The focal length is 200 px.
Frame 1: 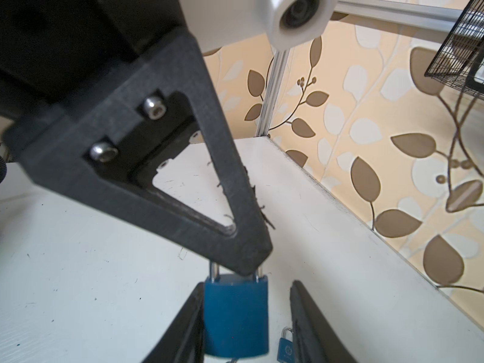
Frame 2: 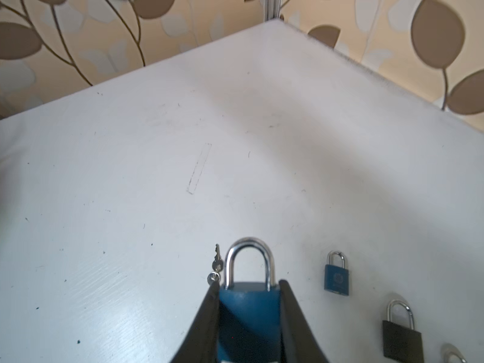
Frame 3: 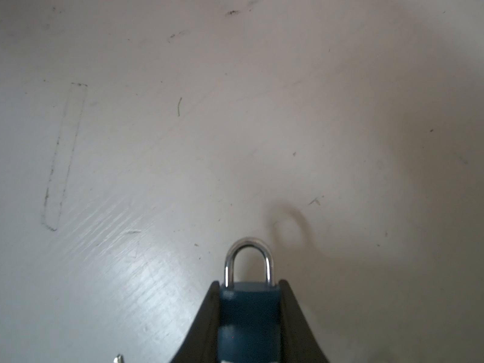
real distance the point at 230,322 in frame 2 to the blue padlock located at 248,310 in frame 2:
9 millimetres
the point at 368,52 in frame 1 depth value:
474 millimetres
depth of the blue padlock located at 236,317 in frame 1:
75 millimetres
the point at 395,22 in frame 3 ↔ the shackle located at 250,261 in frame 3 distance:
168 millimetres
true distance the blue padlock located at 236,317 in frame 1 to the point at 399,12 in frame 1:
583 millimetres
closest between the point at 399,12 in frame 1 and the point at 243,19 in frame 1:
the point at 243,19 in frame 1
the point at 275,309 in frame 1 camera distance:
326 millimetres
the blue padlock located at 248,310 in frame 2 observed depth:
75 millimetres
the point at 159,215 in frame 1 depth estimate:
70 millimetres
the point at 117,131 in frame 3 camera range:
133 millimetres
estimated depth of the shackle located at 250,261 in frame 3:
116 millimetres
